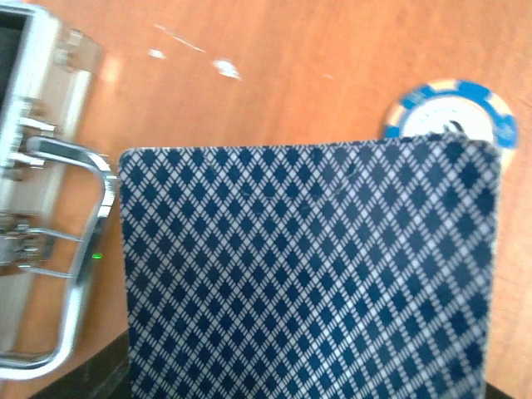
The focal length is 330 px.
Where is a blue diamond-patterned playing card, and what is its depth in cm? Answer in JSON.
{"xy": [298, 270], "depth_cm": 5.5}
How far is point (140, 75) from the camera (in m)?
0.155
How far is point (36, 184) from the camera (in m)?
0.146
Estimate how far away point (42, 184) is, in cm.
15.0
